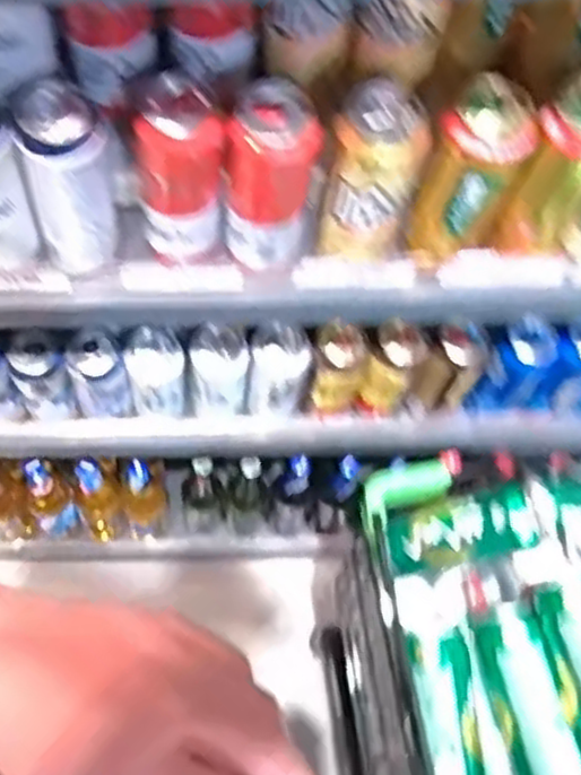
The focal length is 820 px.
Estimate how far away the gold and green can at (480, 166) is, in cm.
63.4
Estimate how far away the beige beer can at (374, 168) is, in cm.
64.0
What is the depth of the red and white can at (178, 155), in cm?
65.5
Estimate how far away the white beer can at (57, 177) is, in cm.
66.0
